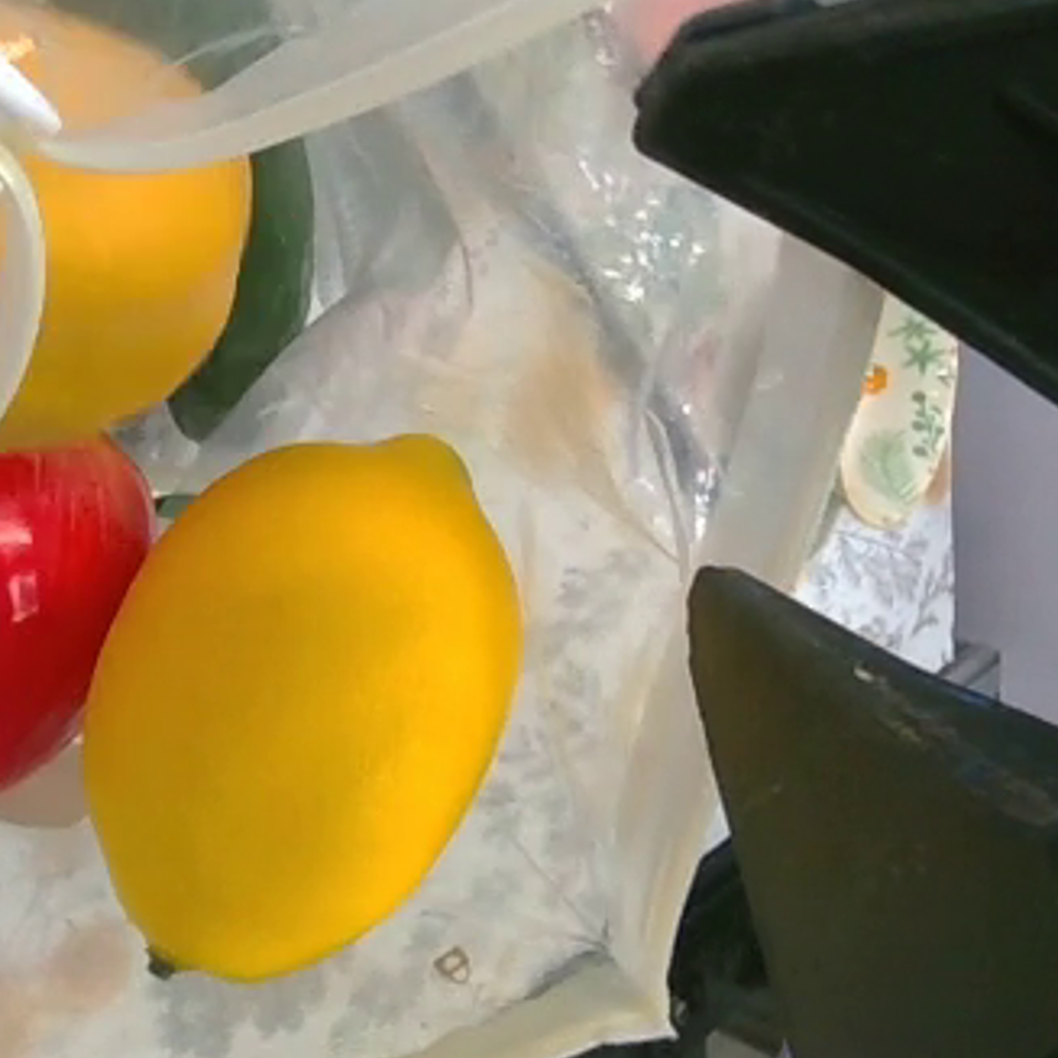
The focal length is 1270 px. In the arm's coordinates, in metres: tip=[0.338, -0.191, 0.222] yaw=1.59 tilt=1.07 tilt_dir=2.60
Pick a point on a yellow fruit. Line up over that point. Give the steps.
Yellow fruit: pixel (308, 671)
Spot straight below the gripper: (48, 543)
Error right in the picture ~ 0.016 m
Error up in the picture ~ -0.015 m
Picture right, in the arm's axes = (cos(yaw), sin(yaw)) = (cos(1.59), sin(1.59)) = (-0.019, 1.000)
Picture up, in the arm's axes = (-sin(yaw), cos(yaw)) = (-1.000, -0.019)
Move = error right * picture right + error up * picture up = 0.016 * (-0.019, 1.000) + (-0.015) * (-1.000, -0.019) = (0.015, 0.016) m
Target = tip + move = (0.338, -0.191) + (0.015, 0.016) = (0.353, -0.175) m
Length of the move = sqrt(0.015**2 + 0.016**2) = 0.022 m
Lined up before the move (within 0.02 m)? 0.022 >= 0.02, so no
